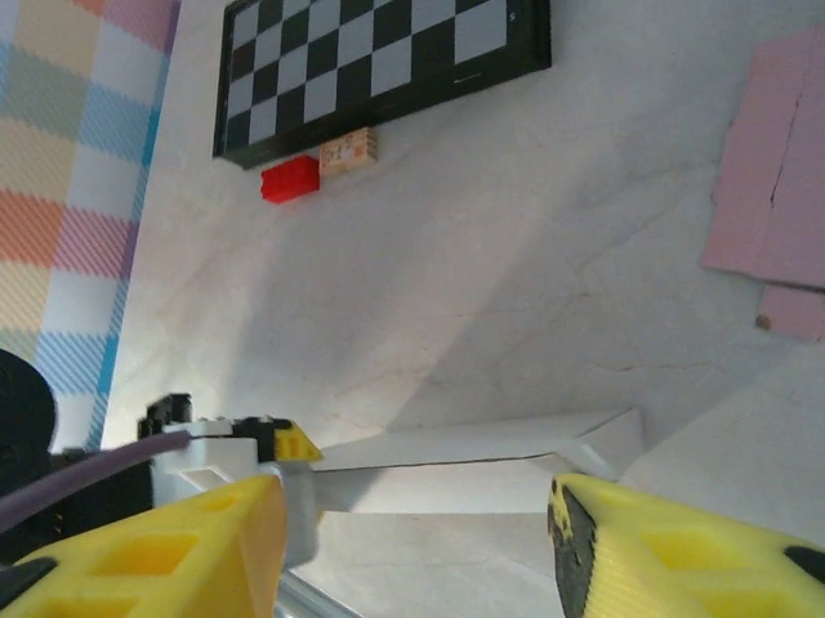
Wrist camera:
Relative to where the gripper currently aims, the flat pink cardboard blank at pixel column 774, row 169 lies 8.0 inches right and 0.8 inches up.
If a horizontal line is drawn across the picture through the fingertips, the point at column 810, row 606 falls below it.
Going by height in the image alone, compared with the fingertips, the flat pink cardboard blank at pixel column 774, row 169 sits higher.
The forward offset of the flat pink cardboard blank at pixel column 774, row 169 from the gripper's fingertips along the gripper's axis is 8.7 inches.
